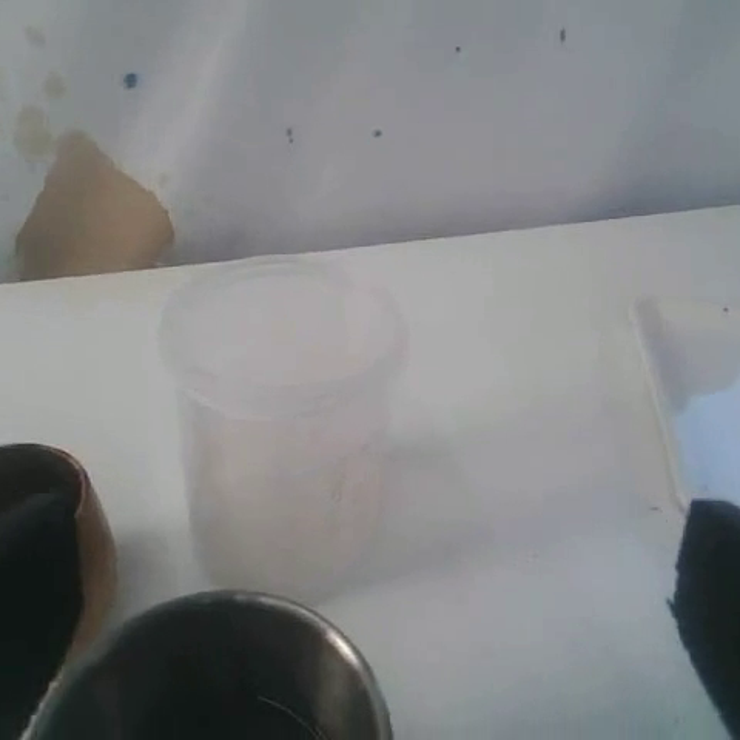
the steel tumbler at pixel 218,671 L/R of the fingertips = left
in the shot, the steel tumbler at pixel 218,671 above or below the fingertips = below
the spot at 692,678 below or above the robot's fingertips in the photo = below
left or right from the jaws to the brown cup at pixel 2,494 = left
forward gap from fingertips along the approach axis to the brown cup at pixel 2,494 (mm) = 193
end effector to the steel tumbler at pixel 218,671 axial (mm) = 87
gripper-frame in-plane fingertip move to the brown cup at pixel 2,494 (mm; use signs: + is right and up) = -164, -113
